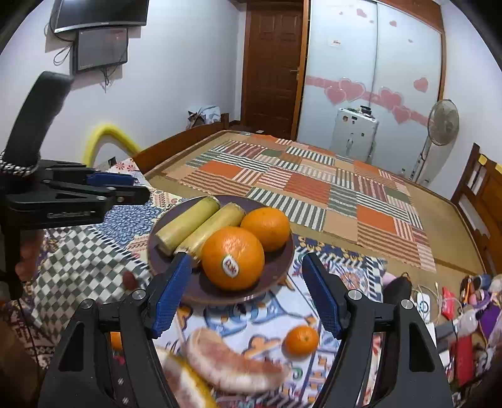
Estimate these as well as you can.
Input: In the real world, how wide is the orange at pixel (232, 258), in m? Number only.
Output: 0.062
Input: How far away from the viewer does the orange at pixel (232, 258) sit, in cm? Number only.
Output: 17.3
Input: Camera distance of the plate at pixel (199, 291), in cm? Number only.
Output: 19.1
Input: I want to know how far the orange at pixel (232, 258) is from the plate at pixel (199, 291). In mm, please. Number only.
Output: 59
